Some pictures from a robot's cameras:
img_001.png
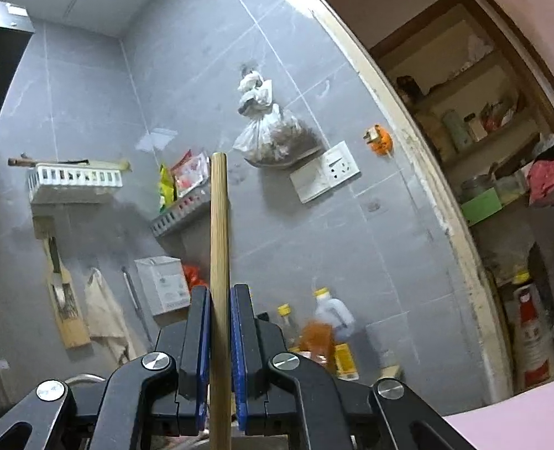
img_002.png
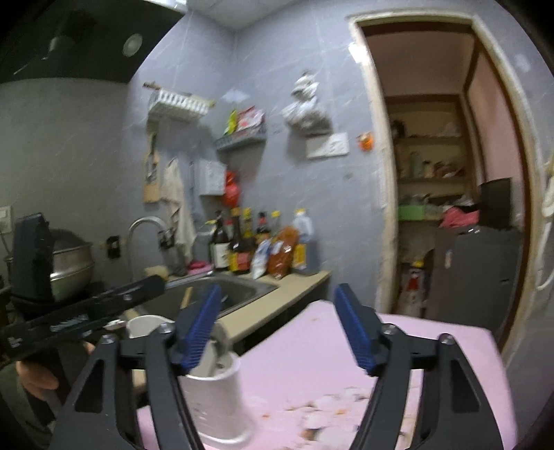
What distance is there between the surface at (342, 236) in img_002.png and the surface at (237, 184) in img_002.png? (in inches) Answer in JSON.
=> {"answer_in": 23.6}
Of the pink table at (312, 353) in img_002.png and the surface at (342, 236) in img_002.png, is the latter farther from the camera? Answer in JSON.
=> {"answer": true}
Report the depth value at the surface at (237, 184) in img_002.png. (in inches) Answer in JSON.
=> {"answer_in": 42.7}
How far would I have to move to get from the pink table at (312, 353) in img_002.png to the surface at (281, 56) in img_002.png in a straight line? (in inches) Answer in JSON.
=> {"answer_in": 49.0}
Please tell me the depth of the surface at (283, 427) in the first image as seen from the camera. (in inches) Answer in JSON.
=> {"answer_in": 3.0}
